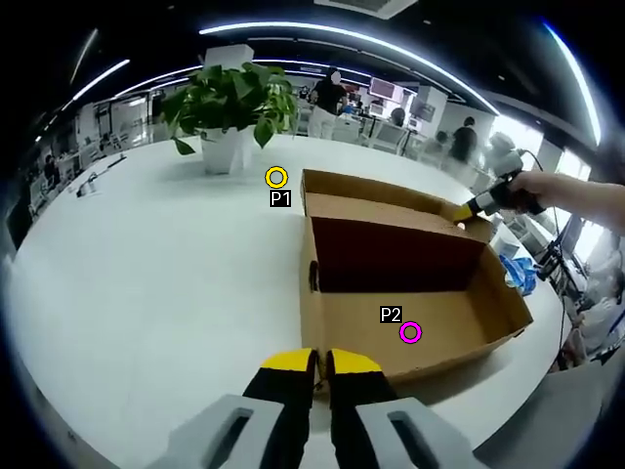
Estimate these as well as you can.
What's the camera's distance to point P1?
about 48.2 cm
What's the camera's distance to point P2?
about 21.0 cm
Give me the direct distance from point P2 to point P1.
about 44.8 cm
